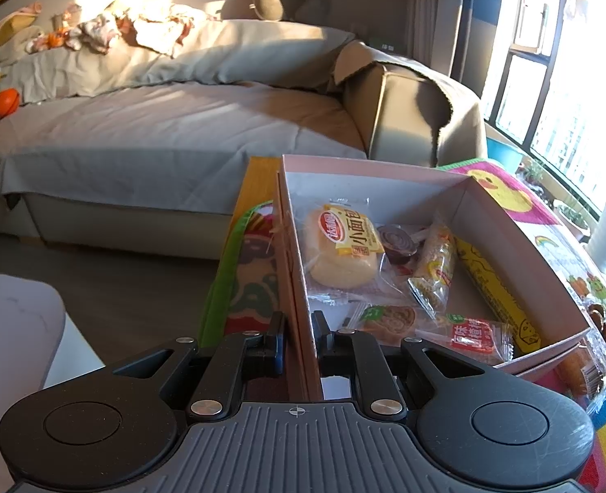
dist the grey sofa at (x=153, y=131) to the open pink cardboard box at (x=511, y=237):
747 millimetres
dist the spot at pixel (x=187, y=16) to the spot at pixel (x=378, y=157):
960 millimetres
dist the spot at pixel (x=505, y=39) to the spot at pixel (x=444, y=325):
3696 millimetres
